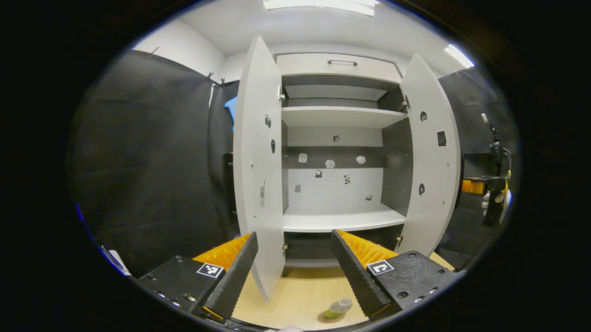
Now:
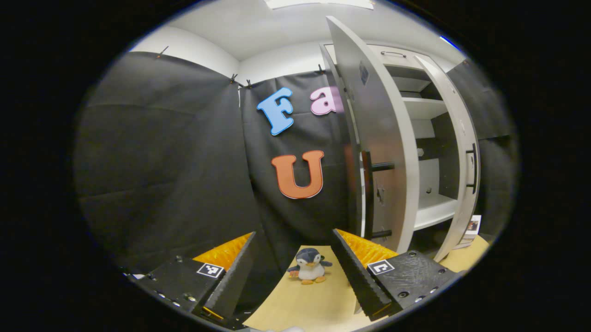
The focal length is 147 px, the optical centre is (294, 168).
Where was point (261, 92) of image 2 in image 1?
[231, 91]
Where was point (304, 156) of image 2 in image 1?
hidden
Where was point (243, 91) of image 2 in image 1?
[216, 88]
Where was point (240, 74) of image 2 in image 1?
[221, 71]
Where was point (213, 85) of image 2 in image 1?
[190, 83]
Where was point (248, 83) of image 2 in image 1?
[222, 81]
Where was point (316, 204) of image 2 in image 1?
hidden
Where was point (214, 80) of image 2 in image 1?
[192, 78]
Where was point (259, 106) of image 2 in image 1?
[227, 104]
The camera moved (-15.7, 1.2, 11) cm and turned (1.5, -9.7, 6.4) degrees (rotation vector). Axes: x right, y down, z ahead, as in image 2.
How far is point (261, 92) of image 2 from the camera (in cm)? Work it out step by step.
In image 1: (231, 91)
Lens distortion: too large to triangulate
Depth ~ 90.4 cm
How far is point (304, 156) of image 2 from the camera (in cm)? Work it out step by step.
In image 1: hidden, so can't triangulate
Depth ~ 92.7 cm
